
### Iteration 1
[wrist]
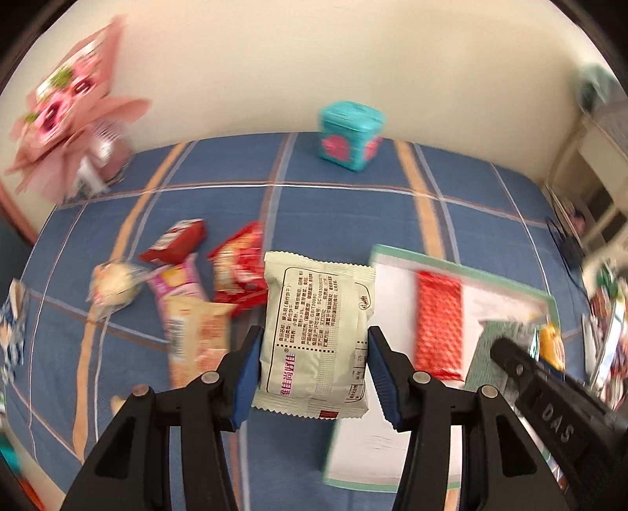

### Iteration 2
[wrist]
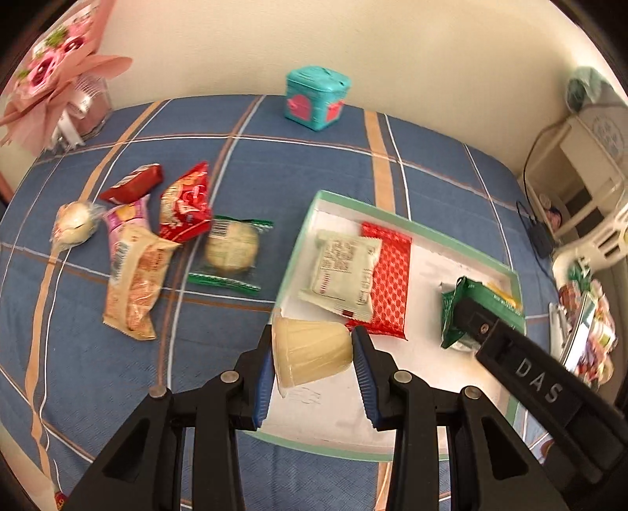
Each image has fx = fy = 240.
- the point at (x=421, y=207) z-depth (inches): 11.4
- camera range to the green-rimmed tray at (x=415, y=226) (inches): 9.6
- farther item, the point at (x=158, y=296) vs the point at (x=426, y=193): point at (x=426, y=193)
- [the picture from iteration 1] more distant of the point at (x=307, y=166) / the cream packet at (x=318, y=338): point at (x=307, y=166)
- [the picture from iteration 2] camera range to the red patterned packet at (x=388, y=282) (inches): 8.8
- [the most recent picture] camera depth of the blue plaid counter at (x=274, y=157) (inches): 11.2
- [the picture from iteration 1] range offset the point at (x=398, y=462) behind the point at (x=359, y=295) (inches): 1.6
